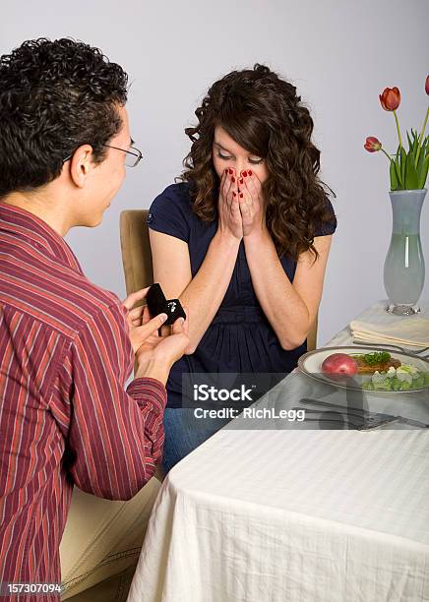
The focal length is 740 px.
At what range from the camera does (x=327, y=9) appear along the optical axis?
130 inches

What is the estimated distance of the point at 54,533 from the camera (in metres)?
0.98

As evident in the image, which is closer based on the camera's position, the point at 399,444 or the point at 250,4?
the point at 399,444

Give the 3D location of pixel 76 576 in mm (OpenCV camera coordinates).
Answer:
(-217, 432, 1153)

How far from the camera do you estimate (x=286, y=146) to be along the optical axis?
174 cm

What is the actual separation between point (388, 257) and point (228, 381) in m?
0.49

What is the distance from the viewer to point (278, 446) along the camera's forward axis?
1007 millimetres

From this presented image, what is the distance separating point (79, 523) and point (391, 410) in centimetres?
53

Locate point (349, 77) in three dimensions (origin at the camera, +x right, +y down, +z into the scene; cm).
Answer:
(62, -103, 340)

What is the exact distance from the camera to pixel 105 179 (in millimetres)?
1017

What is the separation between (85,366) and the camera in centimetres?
87

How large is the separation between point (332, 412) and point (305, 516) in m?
0.31

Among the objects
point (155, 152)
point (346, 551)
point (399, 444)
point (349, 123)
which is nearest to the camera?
point (346, 551)

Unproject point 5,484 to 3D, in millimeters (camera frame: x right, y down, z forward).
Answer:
(-257, 226, 906)

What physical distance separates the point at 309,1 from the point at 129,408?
2.81 meters

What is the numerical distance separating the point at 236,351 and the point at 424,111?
229cm

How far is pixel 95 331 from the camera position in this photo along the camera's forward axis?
2.83 feet

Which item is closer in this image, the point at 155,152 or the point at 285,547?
the point at 285,547

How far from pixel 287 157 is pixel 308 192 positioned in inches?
5.3

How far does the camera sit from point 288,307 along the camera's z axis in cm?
177

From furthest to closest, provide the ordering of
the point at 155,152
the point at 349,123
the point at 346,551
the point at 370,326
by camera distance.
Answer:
the point at 349,123
the point at 155,152
the point at 370,326
the point at 346,551

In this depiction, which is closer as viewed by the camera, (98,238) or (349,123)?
(98,238)

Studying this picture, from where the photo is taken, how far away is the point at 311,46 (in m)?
3.31
